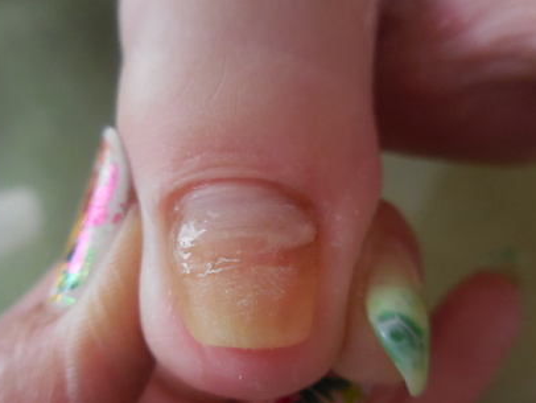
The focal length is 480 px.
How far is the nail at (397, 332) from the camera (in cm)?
6.7
